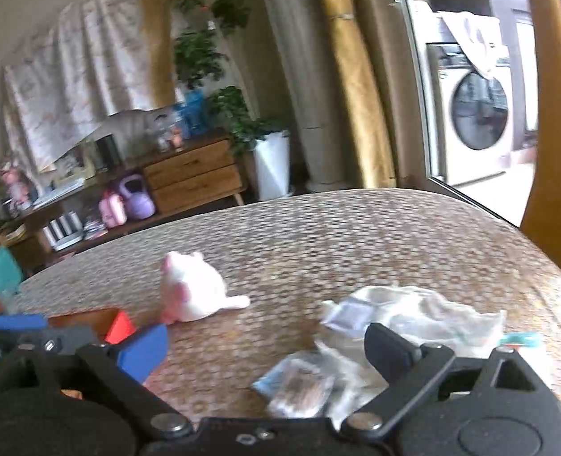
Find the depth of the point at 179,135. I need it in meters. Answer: Estimated at 1.845m.
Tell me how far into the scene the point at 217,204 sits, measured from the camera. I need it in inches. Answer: Roughly 76.4in.
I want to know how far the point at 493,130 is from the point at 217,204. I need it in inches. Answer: approx 68.2in
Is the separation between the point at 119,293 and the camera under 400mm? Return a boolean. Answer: false
